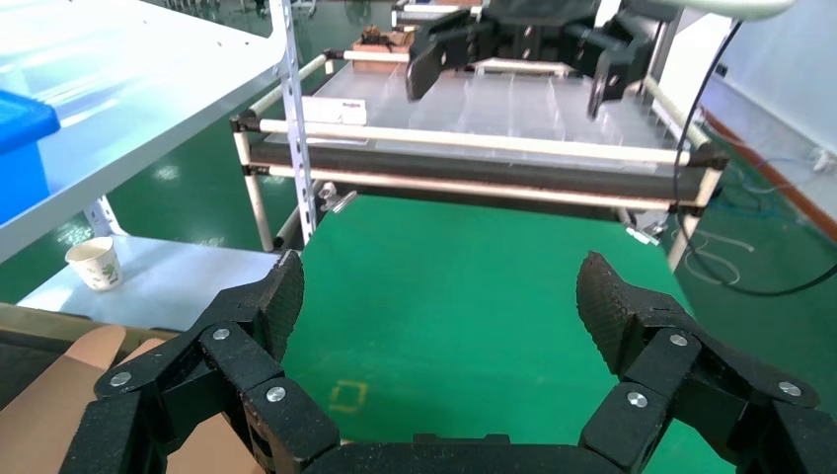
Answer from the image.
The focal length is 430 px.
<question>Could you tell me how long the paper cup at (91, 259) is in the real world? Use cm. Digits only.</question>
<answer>9.5</answer>
